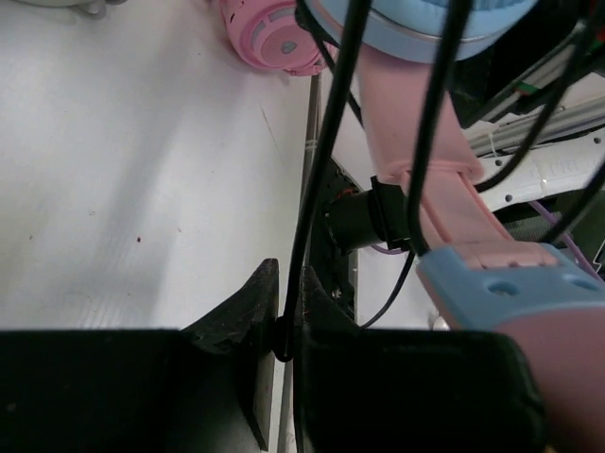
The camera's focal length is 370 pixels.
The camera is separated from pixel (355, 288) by 47 centimeters.
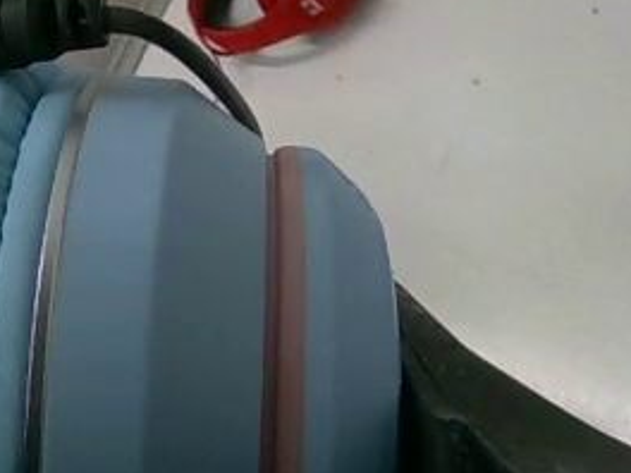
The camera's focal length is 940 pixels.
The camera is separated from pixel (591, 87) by 63 centimeters.
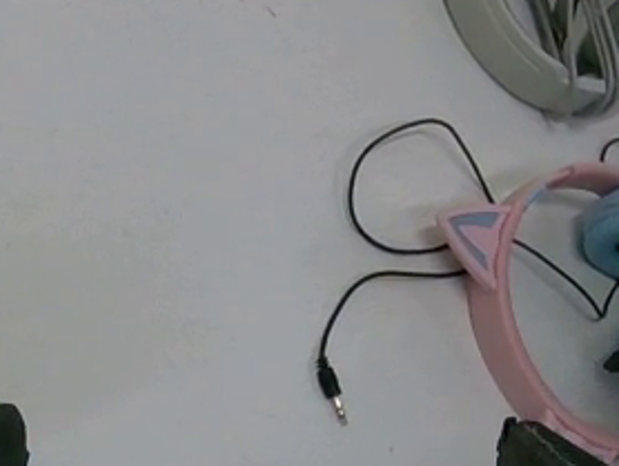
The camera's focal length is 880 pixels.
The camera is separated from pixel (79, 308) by 37 centimeters.
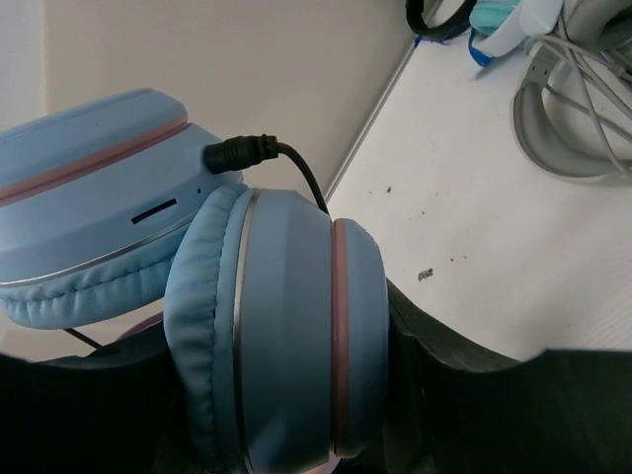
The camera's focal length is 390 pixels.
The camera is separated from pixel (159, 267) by 11 centimeters.
